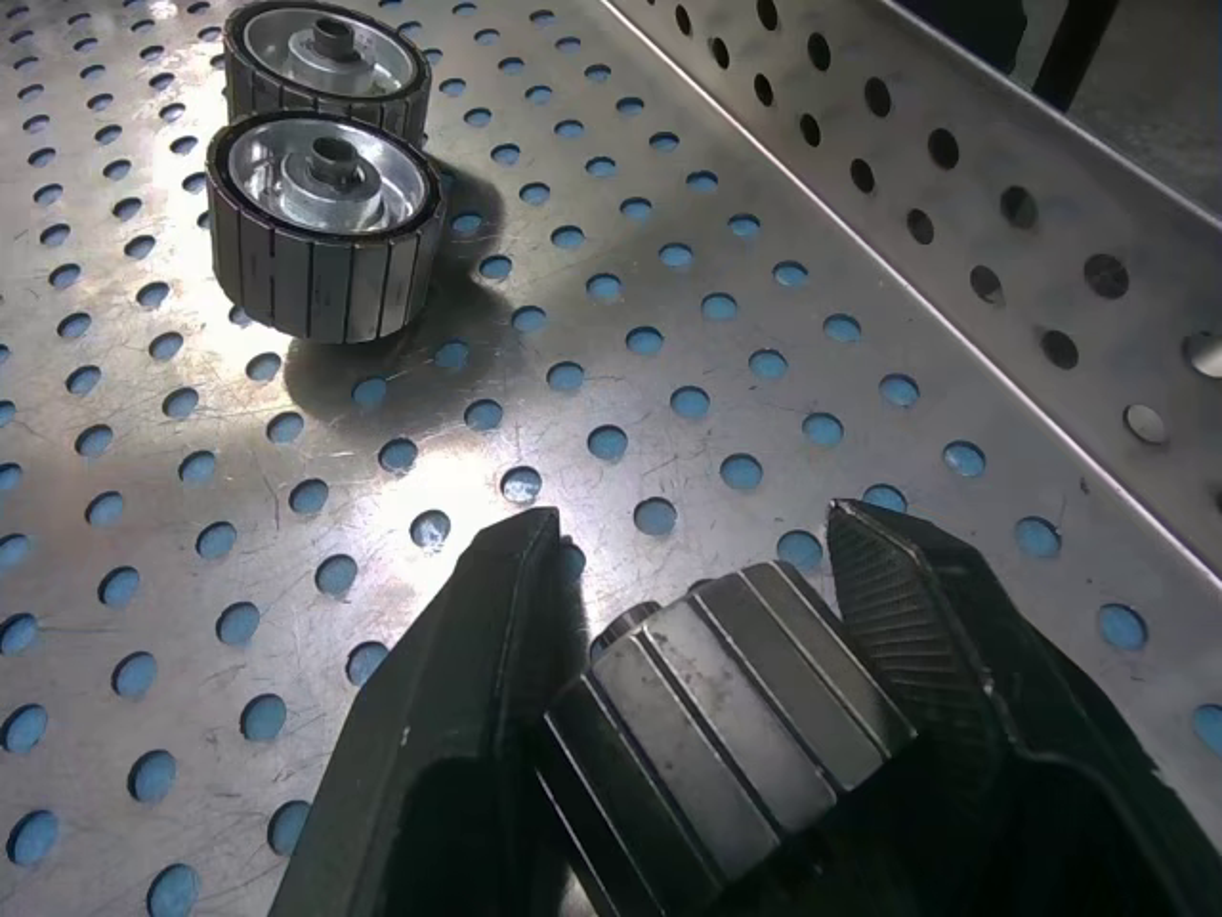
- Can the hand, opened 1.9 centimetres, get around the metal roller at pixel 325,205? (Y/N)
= N
